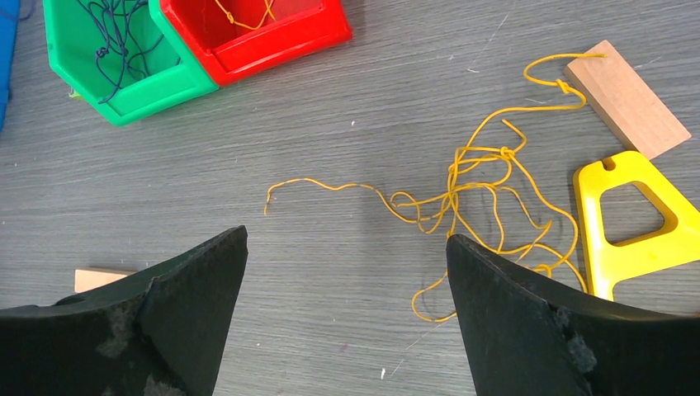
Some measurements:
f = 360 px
From one end to the other, the wooden block near column 642, row 123 is roughly 7.1 cm.
In terms of distance to the camera, between the wooden block near column 642, row 123 and the red bin the larger belongs to the red bin.
The yellow triangle near column 623, row 260 and the red bin near column 237, row 51 are 29.5 cm apart.
